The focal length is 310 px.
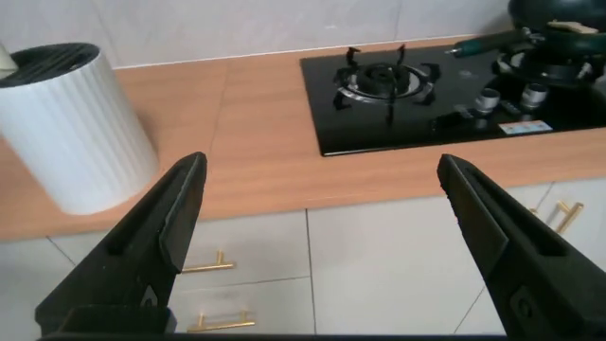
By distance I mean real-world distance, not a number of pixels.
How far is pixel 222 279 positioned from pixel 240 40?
59.9 cm

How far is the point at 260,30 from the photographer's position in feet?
2.630

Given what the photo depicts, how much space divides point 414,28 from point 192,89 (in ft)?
1.981

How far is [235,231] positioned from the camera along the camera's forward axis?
1.555 feet

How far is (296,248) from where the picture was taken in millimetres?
535

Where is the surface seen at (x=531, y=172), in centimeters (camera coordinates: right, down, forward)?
(35.9, 0.3, 47.6)

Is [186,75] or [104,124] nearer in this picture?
[104,124]

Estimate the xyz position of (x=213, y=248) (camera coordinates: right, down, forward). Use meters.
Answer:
(-0.144, 0.128, 0.504)

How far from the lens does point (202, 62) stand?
2.582ft

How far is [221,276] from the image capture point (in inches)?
22.81

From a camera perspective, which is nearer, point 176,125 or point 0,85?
point 0,85

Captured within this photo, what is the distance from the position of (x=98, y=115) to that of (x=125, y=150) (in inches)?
2.59

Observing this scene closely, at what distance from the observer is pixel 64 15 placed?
741 millimetres

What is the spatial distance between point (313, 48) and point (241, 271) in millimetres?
607

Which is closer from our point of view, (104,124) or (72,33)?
(104,124)

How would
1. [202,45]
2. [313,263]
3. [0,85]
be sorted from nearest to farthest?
[0,85] → [313,263] → [202,45]

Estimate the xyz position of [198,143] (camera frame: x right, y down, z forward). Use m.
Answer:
(-0.190, -0.050, 0.566)

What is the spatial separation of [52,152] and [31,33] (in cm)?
60.1

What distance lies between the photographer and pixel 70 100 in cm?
38.7

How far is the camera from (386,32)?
833 mm

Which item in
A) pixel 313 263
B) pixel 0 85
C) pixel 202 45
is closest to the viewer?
pixel 0 85

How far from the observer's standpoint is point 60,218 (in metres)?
0.436

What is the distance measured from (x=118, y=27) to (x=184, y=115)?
0.360 metres
